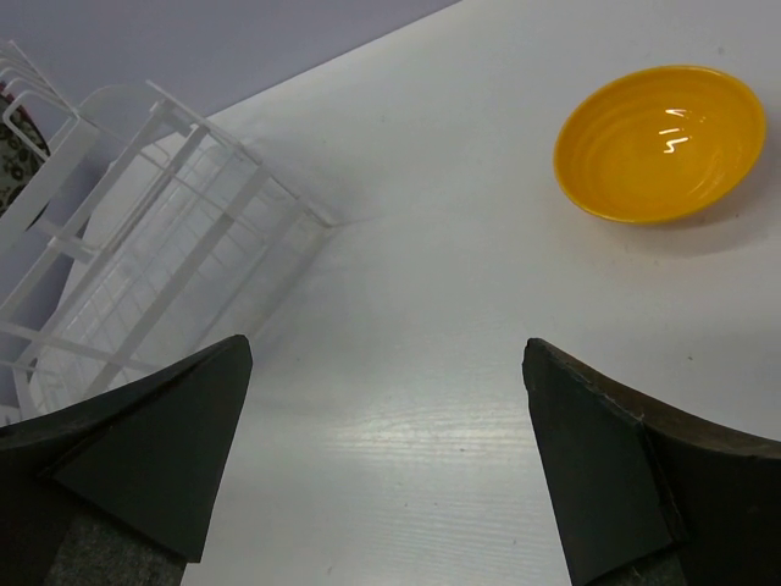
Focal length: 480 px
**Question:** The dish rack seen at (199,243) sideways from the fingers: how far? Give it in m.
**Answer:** 0.175 m to the left.

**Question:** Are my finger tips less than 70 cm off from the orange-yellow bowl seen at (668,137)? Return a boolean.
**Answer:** True

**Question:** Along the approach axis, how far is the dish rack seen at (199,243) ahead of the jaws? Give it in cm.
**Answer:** Around 22.1 cm.

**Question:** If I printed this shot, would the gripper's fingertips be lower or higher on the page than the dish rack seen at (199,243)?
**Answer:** Lower.

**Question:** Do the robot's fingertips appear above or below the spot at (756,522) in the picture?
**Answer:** Above.

